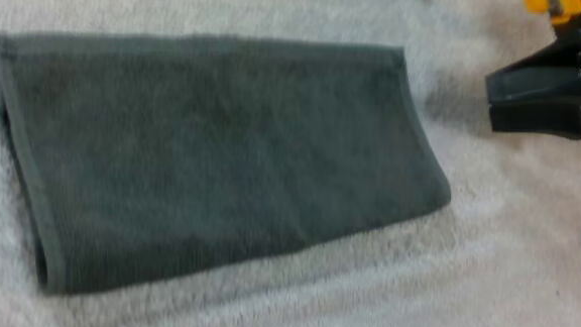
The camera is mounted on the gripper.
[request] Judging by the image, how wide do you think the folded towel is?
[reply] About 5.6 inches
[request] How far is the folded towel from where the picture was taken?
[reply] About 14.8 inches
